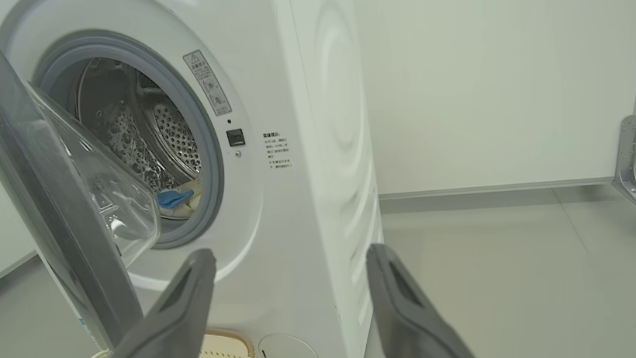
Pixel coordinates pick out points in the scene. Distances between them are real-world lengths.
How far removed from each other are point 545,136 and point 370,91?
0.452 metres

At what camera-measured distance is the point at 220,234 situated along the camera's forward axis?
1.819 ft

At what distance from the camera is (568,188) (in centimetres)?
112.8

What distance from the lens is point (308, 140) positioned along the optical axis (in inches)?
17.85

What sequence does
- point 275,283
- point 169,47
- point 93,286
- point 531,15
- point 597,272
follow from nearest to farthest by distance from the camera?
point 93,286, point 169,47, point 275,283, point 597,272, point 531,15

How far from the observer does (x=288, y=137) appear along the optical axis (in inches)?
17.47

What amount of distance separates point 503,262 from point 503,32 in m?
0.528

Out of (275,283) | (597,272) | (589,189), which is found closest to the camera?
(275,283)

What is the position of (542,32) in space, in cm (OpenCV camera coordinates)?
(50.7, -33.1, 91.5)

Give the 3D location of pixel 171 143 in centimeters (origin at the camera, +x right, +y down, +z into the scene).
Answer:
(-32.0, -7.8, 81.6)

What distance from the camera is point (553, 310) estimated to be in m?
0.719

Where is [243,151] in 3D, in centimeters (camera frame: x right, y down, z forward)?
(-9.5, -3.5, 48.4)

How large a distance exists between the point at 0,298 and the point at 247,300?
1.121 metres

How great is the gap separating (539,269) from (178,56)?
0.819 m

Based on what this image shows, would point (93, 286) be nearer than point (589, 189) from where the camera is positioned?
Yes

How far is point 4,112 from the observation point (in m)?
0.260

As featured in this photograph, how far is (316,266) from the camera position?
20.11 inches

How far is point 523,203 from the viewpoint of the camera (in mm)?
1105

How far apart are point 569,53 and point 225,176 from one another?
2.818 feet

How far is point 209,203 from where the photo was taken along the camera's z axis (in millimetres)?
532

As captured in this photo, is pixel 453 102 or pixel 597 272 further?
pixel 453 102

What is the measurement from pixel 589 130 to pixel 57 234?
1.121m

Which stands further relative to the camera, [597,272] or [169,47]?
[597,272]
